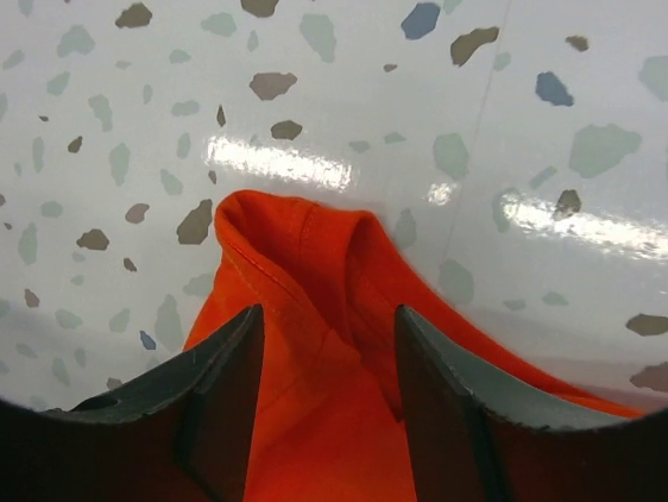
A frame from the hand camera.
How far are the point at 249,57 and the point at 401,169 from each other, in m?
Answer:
0.082 meters
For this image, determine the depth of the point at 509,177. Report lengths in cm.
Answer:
17.8 centimeters
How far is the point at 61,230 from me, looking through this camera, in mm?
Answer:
234 millimeters
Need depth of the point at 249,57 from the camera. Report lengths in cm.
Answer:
20.2 centimeters
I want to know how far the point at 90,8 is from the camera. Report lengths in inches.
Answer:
8.7 inches
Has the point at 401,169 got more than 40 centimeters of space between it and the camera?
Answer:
No
